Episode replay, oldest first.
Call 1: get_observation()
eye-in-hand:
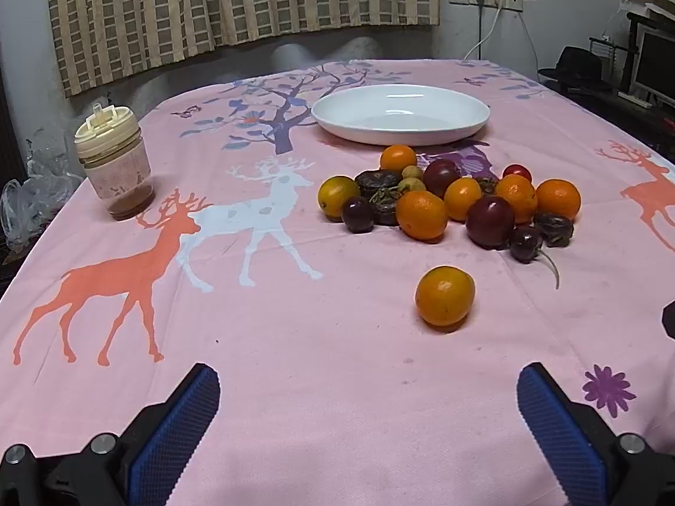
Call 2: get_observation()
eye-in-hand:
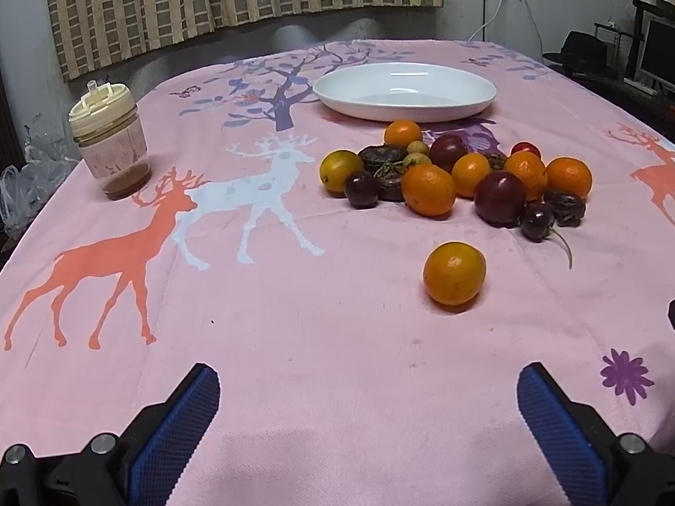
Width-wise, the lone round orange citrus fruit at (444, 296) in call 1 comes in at 1.4 inches.
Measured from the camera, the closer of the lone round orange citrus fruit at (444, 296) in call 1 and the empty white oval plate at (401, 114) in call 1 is the lone round orange citrus fruit.
